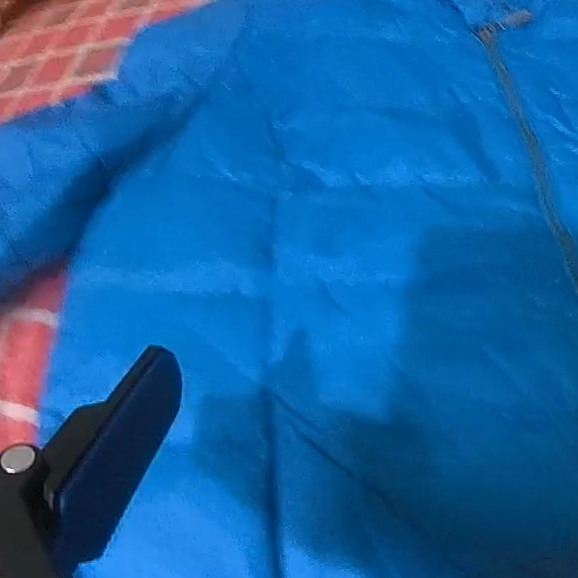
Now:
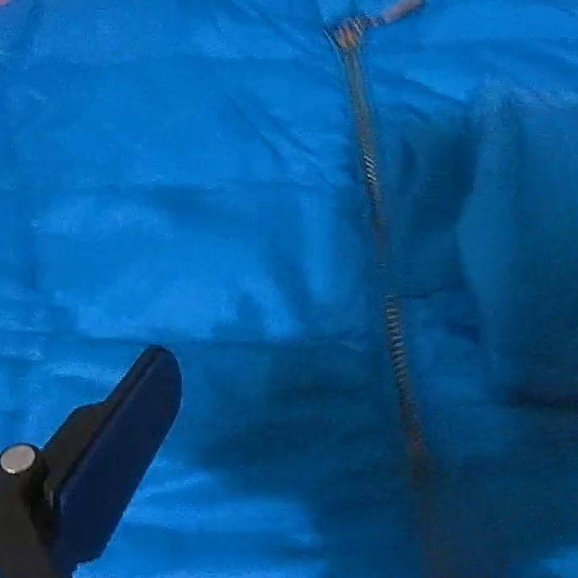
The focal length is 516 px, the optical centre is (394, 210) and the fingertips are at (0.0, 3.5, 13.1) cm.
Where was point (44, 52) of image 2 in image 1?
[265, 28]
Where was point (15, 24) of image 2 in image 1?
[234, 11]
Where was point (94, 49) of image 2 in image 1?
[305, 31]
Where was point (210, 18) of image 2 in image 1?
[390, 18]
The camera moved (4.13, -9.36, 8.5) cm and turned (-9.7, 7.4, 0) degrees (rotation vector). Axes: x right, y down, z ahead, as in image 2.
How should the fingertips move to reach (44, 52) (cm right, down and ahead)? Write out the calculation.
Match in image 1: (265, 28)
Lens distortion: too large to triangulate
Estimated depth ≈ 19.4 cm
Right of the camera ≈ -16.5 cm
Down from the camera ≈ -7.5 cm
Offset = (right, down, depth) - fingertips = (-16.5, -7.5, 19.4) - (0.0, 3.5, 13.1) = (-16.5, -11.0, 6.3) cm
Would the fingertips close on that exact spot? no
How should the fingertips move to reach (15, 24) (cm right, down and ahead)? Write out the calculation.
Match in image 1: (234, 11)
Lens distortion: too large to triangulate
Estimated depth ≈ 19.7 cm
Right of the camera ≈ -19.2 cm
Down from the camera ≈ -9.4 cm
Offset = (right, down, depth) - fingertips = (-19.2, -9.4, 19.7) - (0.0, 3.5, 13.1) = (-19.2, -12.9, 6.6) cm
Would the fingertips close on that exact spot? no
